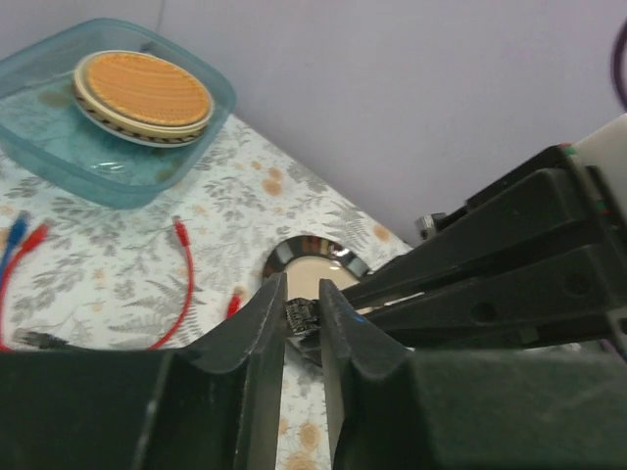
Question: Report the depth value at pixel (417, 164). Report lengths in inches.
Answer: 28.7 inches

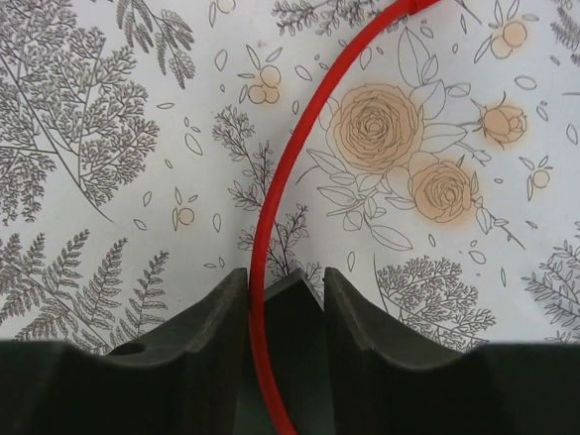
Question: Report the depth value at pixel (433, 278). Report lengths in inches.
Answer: 6.9 inches

